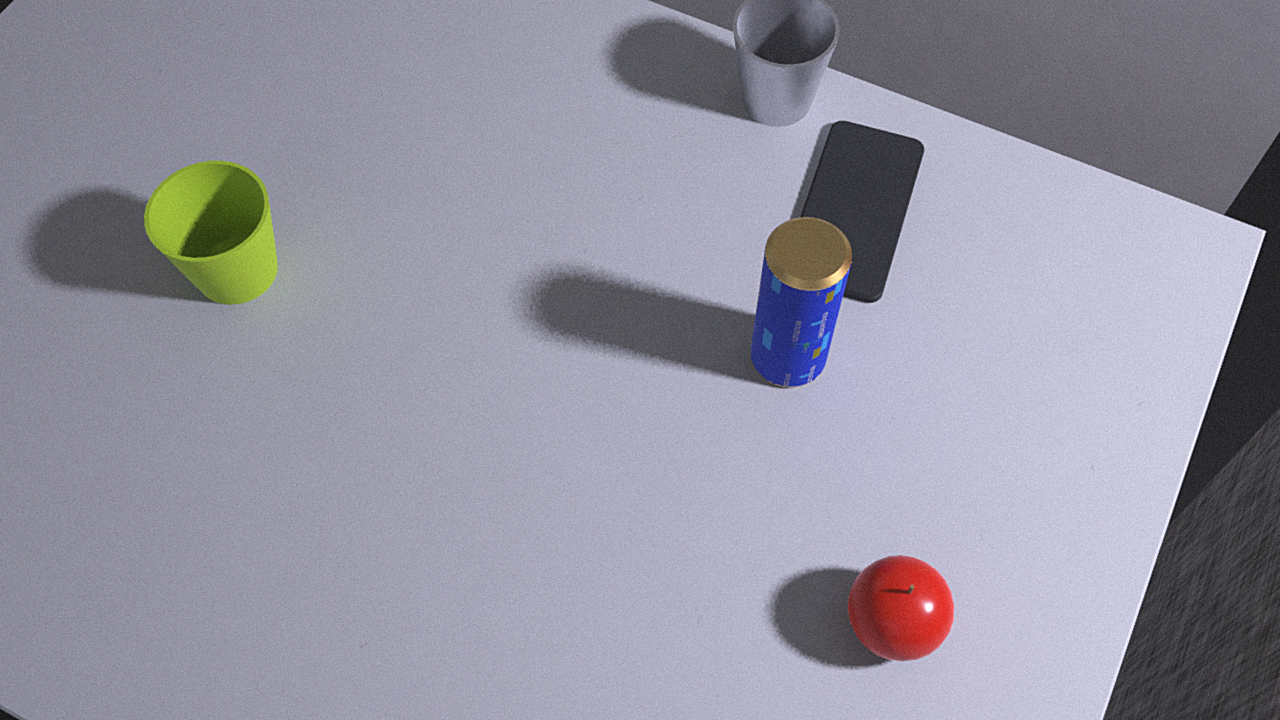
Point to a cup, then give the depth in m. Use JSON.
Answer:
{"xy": [787, 44], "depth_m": 1.006}

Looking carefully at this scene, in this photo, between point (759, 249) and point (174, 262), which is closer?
point (174, 262)

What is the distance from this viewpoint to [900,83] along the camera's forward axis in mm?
1342

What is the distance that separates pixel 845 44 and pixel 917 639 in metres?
0.750

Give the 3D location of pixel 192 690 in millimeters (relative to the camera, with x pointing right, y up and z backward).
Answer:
(-274, -202, -799)

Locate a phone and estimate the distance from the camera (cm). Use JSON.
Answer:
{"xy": [865, 198], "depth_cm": 96.5}

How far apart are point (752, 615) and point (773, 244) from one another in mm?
232

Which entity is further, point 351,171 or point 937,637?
point 351,171

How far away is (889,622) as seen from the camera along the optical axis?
764mm

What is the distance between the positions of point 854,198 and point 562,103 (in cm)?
24.0

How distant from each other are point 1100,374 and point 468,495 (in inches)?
17.33

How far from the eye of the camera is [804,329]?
82.5 cm

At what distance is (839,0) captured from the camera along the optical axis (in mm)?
1288

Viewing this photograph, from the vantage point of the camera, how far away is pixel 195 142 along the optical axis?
100.3 centimetres

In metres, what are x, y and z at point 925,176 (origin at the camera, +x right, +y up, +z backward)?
(0.215, 0.138, -0.984)

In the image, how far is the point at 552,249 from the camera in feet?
3.129

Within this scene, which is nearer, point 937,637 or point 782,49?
point 937,637

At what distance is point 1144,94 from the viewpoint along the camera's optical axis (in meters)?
1.205

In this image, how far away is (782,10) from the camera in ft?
3.222
